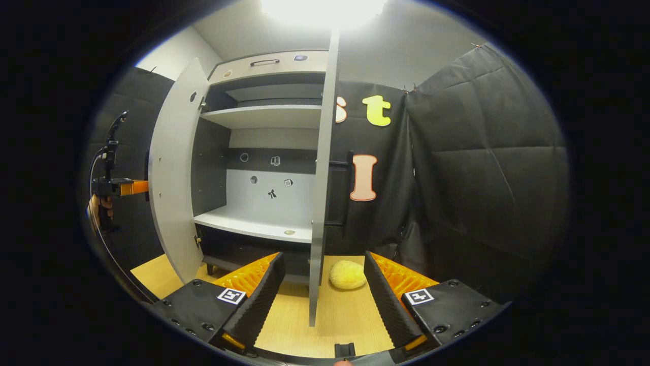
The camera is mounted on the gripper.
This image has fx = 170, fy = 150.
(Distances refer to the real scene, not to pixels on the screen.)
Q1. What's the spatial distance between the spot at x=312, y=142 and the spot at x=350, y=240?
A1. ~29.1 inches

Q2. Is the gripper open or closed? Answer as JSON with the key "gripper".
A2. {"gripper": "open"}

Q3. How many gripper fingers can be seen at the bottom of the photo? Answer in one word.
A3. Two

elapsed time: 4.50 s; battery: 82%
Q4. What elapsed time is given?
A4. The elapsed time is 4.50 s.

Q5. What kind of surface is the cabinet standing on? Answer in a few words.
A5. A light wood-look surface

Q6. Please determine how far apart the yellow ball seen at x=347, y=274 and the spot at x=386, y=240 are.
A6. ~20.9 inches

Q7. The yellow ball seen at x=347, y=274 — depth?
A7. ~23.1 inches

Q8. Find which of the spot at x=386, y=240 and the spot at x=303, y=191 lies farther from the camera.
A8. the spot at x=386, y=240

